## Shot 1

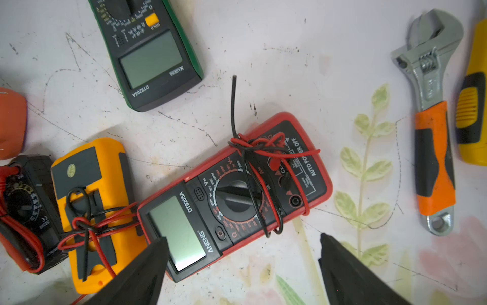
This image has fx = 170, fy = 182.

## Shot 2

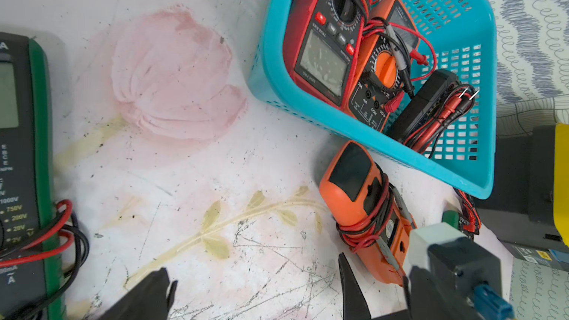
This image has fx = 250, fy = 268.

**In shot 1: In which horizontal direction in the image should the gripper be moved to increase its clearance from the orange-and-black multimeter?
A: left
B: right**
B: right

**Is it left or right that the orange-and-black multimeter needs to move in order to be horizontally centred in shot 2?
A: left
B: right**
A: left

